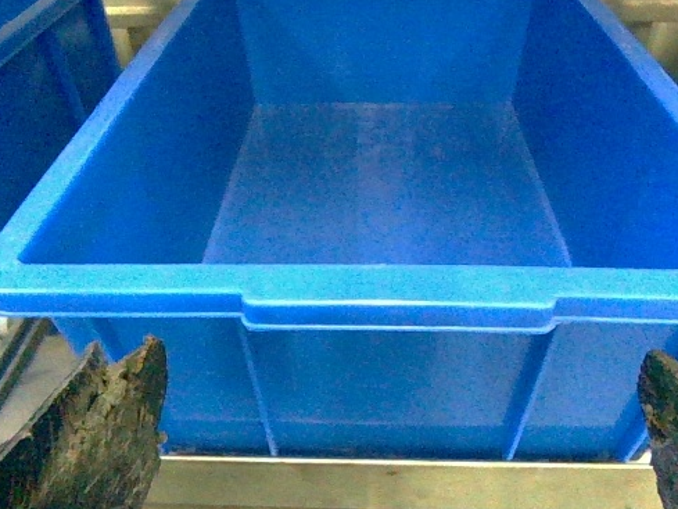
Prompt: How far off is the spot at pixel 239,461 from whoever took this picture in inches?
Response: 12.7 inches

Prompt: Find any box and give the pixel.
Response: 386,294

Prompt: Roughly how far is the spot at pixel 386,322 from the spot at pixel 101,114 in the actual scene in inches?
Response: 8.3 inches

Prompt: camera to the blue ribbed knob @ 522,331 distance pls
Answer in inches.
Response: I can't tell, because I don't see any blue ribbed knob.

